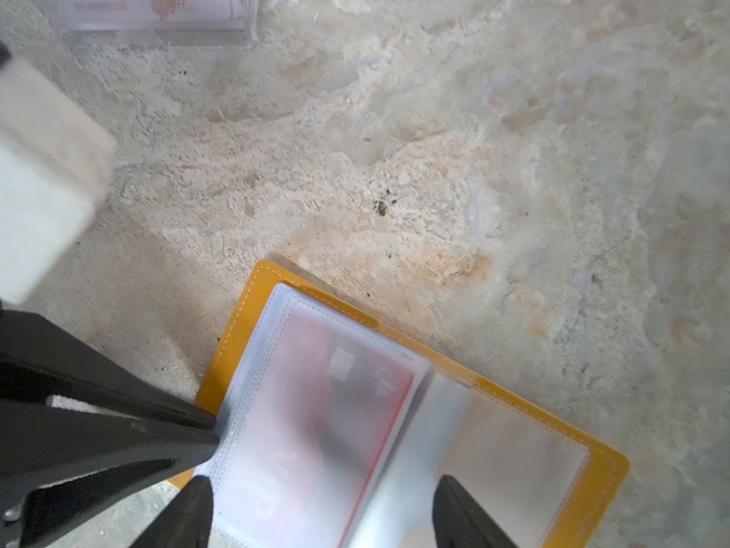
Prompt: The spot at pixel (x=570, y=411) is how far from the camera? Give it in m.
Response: 0.143

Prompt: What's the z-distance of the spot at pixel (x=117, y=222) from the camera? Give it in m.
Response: 0.151

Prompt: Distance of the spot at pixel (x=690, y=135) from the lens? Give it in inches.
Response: 6.2

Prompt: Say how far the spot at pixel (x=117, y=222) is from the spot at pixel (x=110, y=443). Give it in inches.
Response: 4.2

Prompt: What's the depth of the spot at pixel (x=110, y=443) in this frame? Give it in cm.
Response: 8.8

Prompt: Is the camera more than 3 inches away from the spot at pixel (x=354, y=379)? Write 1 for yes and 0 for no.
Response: 1

